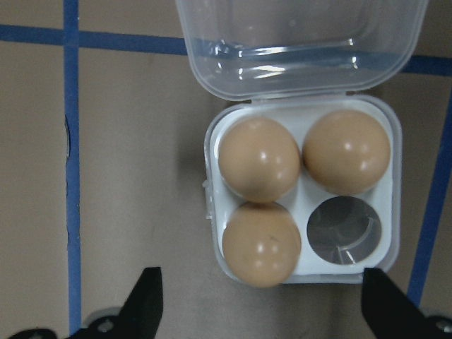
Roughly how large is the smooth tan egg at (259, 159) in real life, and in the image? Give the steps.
Physical span ≈ 4.2 cm
Opposite edges: (240, 121), (278, 198)
Apparent span = √((278 - 240)² + (198 - 121)²) = 86 px
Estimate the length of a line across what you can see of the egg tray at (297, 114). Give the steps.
Physical span ≈ 10.4 cm
Opposite edges: (302, 100), (302, 282)
Apparent span = 282 - 100 = 182 px
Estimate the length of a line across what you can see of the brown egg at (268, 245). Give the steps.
Physical span ≈ 4.0 cm
Opposite edges: (222, 245), (300, 245)
Apparent span = 300 - 222 = 78 px
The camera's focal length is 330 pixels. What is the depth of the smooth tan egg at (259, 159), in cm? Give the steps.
Depth = focal length × physical span / apparent span = 330 × 4.2 / 86 = 16.1 cm
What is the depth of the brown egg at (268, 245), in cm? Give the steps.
Depth = focal length × physical span / apparent span = 330 × 4.0 / 78 = 16.9 cm
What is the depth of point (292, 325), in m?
0.23
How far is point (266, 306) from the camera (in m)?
0.23
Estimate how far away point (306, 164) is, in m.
0.16
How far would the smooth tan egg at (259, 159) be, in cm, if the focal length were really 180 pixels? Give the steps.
Depth = focal length × physical span / apparent span = 180 × 4.2 / 86 = 8.8 cm
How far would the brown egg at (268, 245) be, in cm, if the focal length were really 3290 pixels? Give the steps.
Depth = focal length × physical span / apparent span = 3290 × 4.0 / 78 = 168.7 cm
